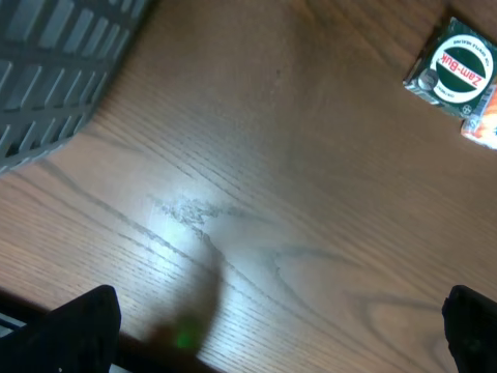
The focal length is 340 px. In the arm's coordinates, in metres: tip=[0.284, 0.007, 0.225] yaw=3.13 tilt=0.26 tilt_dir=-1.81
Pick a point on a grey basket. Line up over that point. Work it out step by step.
Grey basket: pixel (35, 51)
Going straight down, the gripper lands at: (263, 172)
Error right in the picture ~ -0.115 m
Error up in the picture ~ 0.084 m
Picture right, in the arm's axes = (cos(yaw), sin(yaw)) = (cos(3.13), sin(3.13)) = (-1.000, 0.012)
Picture up, in the arm's axes = (-sin(yaw), cos(yaw)) = (-0.012, -1.000)
Move = error right * picture right + error up * picture up = -0.115 * (-1.000, 0.012) + 0.084 * (-0.012, -1.000) = (0.114, -0.085) m
New position = tip + move = (0.284, 0.007) + (0.114, -0.085) = (0.398, -0.078) m
Distance to move = sqrt(0.114**2 + (-0.085)**2) = 0.142 m
Lined up already (within 0.02 m)? 0.142 >= 0.02, so no
